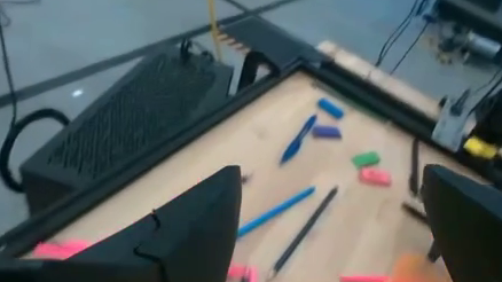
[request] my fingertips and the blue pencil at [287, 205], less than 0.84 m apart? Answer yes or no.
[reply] yes
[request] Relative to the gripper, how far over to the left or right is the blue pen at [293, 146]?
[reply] For the blue pen at [293, 146]: 2.2 cm left.
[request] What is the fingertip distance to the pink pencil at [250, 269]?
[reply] I estimate 32.1 cm.
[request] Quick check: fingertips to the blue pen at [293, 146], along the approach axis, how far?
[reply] That'd be 41.0 cm.
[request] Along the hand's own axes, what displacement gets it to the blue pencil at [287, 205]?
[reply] Shift 2.9 cm left, 20.7 cm down and 30.7 cm forward.
